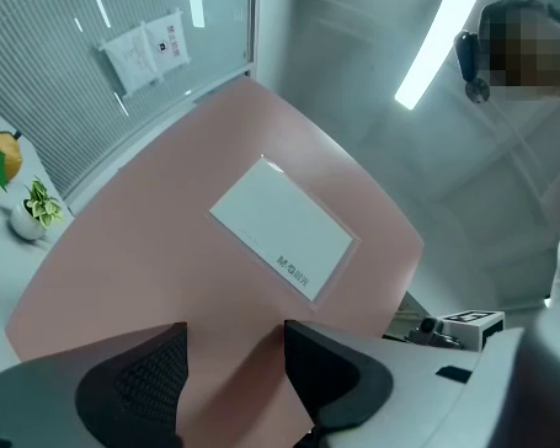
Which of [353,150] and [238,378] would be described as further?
[353,150]

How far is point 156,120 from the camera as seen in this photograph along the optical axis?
3.194 feet

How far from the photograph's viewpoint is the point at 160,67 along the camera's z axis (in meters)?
0.75

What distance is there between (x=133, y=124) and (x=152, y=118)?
0.14 meters

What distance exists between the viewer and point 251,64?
1371 millimetres

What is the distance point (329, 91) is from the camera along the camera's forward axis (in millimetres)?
2052

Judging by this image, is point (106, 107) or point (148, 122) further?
point (148, 122)

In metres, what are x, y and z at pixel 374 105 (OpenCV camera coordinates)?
(1.134, -1.341, 1.919)

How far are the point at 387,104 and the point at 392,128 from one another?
1.054ft

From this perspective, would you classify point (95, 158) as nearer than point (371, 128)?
Yes

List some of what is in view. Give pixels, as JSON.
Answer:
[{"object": "white label", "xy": [281, 224]}]

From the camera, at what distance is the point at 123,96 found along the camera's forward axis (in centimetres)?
68.3

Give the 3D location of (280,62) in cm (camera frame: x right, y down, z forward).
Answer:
(8.5, -173.9, 168.1)

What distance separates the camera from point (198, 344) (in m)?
0.08

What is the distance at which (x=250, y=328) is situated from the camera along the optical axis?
0.296 ft

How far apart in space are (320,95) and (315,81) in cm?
18.8

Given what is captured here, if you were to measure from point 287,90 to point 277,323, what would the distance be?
2.80 meters

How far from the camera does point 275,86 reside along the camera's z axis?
75.77 inches
